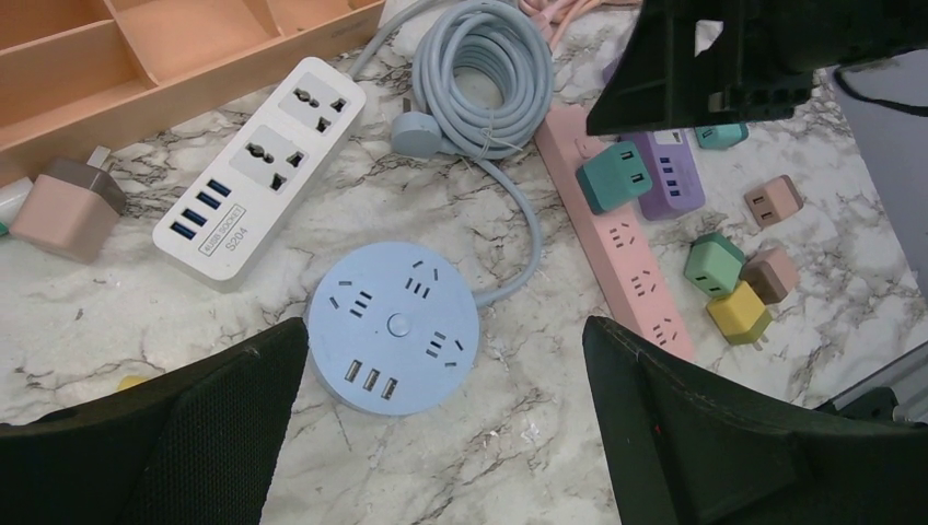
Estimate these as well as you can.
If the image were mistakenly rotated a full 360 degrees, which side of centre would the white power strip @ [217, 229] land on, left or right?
Left
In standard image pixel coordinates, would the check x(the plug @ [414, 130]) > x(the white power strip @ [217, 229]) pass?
Yes
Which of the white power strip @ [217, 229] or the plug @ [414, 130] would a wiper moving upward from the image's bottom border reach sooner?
The white power strip
